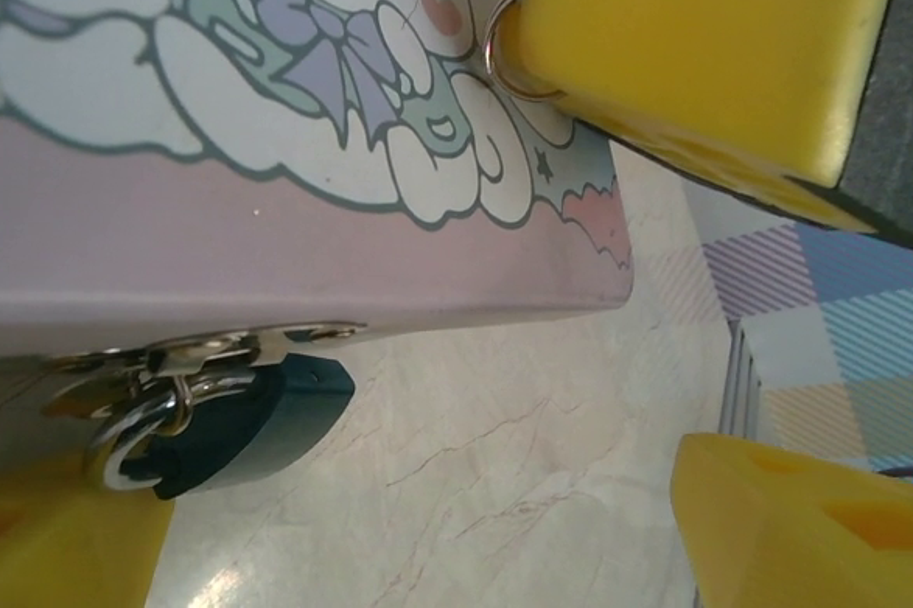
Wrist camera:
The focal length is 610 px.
Query: To put the cartoon tin at [162, 234] dead centre, is aiming the camera a bit more to the left the correct fix?
Result: yes
Query: Moving the cartoon tin at [162, 234] which way, left or right, would make it less off-centre in the picture?
Result: right
